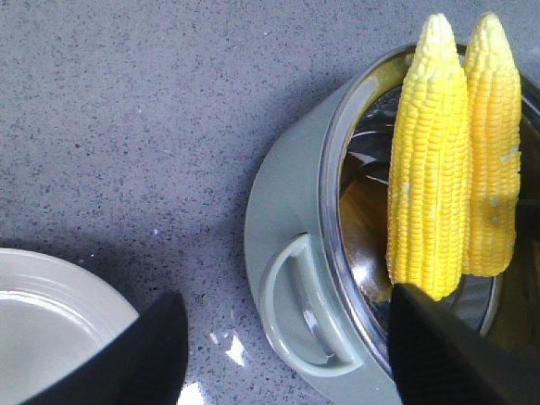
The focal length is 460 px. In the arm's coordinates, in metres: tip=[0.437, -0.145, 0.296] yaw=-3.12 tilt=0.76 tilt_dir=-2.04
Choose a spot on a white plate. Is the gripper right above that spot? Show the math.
White plate: pixel (60, 312)
Spot straight below the gripper: (148, 327)
Offset right in the image: about -0.054 m
Offset up in the image: about 0.007 m
Image right, in the arm's axes = (cos(yaw), sin(yaw)) = (cos(-3.12), sin(-3.12)) = (-1.000, -0.022)
Image up, in the arm's axes = (-sin(yaw), cos(yaw)) = (0.022, -1.000)
Move = offset right * image right + offset up * image up = -0.054 * (-1.000, -0.022) + 0.007 * (0.022, -1.000) = (0.054, -0.006) m
New position = tip + move = (0.437, -0.145) + (0.054, -0.006) = (0.491, -0.151) m
Length of the move = sqrt(0.054^2 + (-0.006)^2) = 0.054 m
Lined up (within 0.02 m)? 0.054 >= 0.02, so no
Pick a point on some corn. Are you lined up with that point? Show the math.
Corn: pixel (429, 170)
Spot straight below the gripper: (148, 327)
Offset right in the image: about 0.131 m
Offset up in the image: about 0.087 m
Image right, in the arm's axes = (cos(yaw), sin(yaw)) = (cos(-3.12), sin(-3.12)) = (-1.000, -0.022)
Image up, in the arm's axes = (-sin(yaw), cos(yaw)) = (0.022, -1.000)
Move = offset right * image right + offset up * image up = 0.131 * (-1.000, -0.022) + 0.087 * (0.022, -1.000) = (-0.129, -0.090) m
New position = tip + move = (0.437, -0.145) + (-0.129, -0.090) = (0.308, -0.235) m
Length of the move = sqrt((-0.129)^2 + (-0.090)^2) = 0.157 m
Lined up (within 0.02 m)? 0.157 >= 0.02, so no
